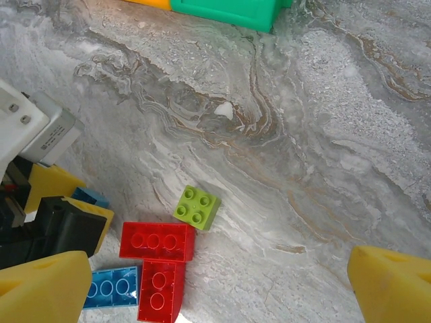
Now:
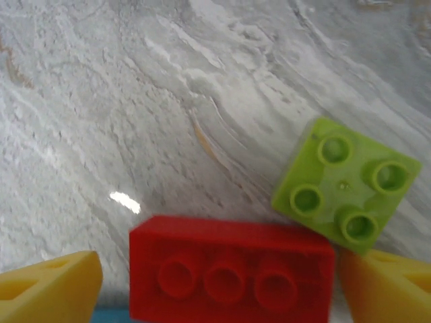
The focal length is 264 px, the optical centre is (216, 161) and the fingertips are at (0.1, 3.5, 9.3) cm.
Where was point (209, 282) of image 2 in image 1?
[148, 241]
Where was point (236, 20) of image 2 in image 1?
[170, 152]
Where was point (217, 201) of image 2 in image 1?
[159, 218]
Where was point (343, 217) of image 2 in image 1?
[192, 215]
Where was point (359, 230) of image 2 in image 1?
[196, 219]
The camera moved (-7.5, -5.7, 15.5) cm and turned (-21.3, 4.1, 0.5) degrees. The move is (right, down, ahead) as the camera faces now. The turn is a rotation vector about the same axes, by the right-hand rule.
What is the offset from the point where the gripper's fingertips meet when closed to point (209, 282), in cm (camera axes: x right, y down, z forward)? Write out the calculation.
In image 1: (148, 241)
Lens distortion: small
With the camera's turn undone = (148, 241) rotated by (21.3, -4.1, -0.5) degrees = (131, 142)
Parallax in y = 142 - 282 = -140 px
Pixels from centre = 142 - 161 = -19 px
Depth = (focal length * move down - pixels from centre * move ahead) / parallax = (264 * (-5.7) - (-19) * 15.5) / (-140) = (-1504.8 - (-294.5)) / (-140) = -1210.3 / (-140) = 8.6 cm
Right of the camera = (x - centre x) * depth / focal length = (209 - 216) * 8.6 / 264 = -0.2 cm
Down from the camera = (y - centre y) * depth / focal length = (282 - 161) * 8.6 / 264 = 3.9 cm
Offset = (right, down, depth) - fingertips = (-0.2, 3.9, 8.6) - (0.1, 3.5, 9.3) = (-0.3, 0.4, -0.7) cm
Would the fingertips close on that exact spot? yes
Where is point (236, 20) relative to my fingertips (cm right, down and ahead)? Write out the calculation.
In image 1: (170, 152)
Lens distortion: small
With the camera's turn undone = (170, 152) rotated by (21.3, -4.1, -0.5) degrees = (144, 47)
Parallax in x = 144 - 236 = -92 px
Pixels from centre = 144 - 216 = -72 px
Depth = (focal length * move right - pixels from centre * move ahead) / parallax = (264 * (-7.5) - (-72) * 15.5) / (-92) = (-1980 - (-1116)) / (-92) = -864 / (-92) = 9.4 cm
Right of the camera = (x - centre x) * depth / focal length = (236 - 216) * 9.4 / 264 = 0.7 cm
Down from the camera = (y - centre y) * depth / focal length = (20 - 161) * 9.4 / 264 = -5.0 cm
Offset = (right, down, depth) - fingertips = (0.7, -5.0, 9.4) - (0.1, 3.5, 9.3) = (0.6, -8.5, 0.1) cm
Would the fingertips close on that exact spot? no
